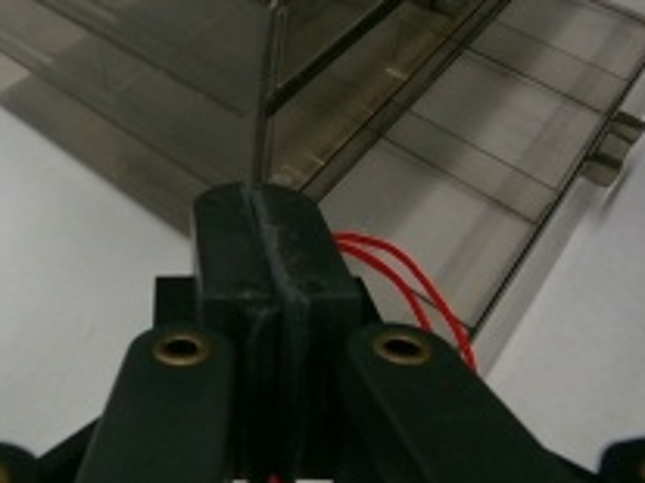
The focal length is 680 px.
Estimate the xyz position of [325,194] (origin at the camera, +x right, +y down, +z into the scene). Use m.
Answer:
(0.000, -0.017, 0.251)

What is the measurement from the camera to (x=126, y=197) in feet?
0.780

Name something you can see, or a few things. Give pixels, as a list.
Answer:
- red wire [422,282]

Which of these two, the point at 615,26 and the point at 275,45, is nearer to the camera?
the point at 275,45

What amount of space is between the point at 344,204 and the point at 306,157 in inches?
1.59

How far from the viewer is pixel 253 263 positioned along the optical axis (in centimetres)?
8.7

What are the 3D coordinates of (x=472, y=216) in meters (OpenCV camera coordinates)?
(0.052, -0.009, 0.256)

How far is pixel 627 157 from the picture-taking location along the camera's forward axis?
286 millimetres

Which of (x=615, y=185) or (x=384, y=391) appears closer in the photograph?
(x=384, y=391)

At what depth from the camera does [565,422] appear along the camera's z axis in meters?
0.214

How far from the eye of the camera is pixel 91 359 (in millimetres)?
199

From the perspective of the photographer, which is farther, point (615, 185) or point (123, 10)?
point (615, 185)

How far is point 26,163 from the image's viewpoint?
9.44 inches

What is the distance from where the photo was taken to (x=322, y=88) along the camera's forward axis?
0.637 ft

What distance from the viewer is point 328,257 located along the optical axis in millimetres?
88

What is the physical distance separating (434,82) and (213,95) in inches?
5.91

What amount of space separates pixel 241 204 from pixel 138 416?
50mm

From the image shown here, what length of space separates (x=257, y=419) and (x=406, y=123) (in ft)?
0.695
